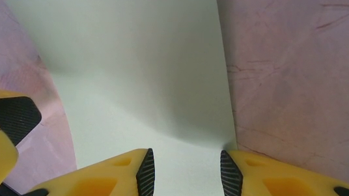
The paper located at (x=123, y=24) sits 5 centimetres from the gripper's fingertips.
